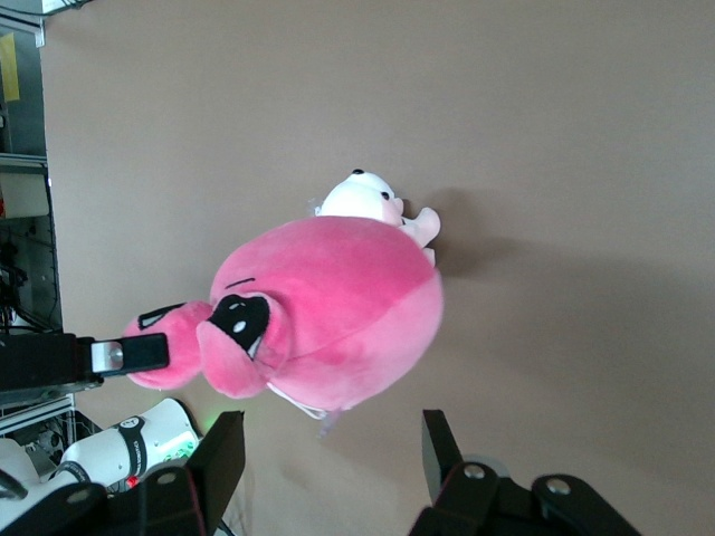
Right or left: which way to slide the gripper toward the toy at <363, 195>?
right
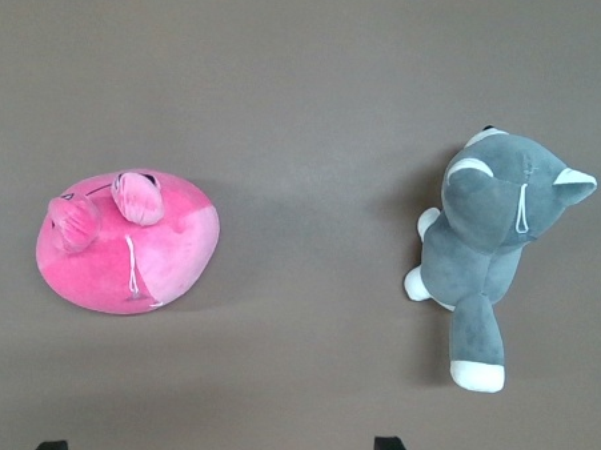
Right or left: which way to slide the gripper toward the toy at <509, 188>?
right
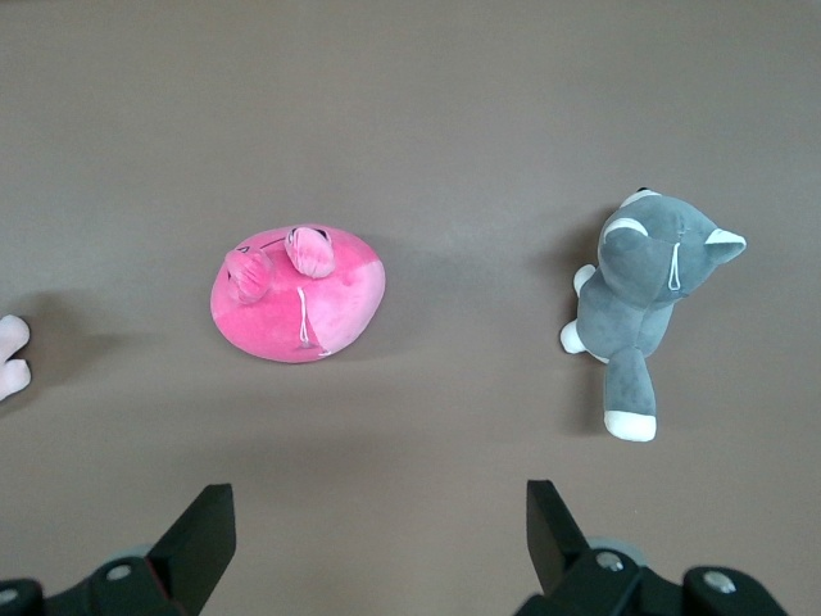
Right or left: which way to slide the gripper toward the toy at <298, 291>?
left
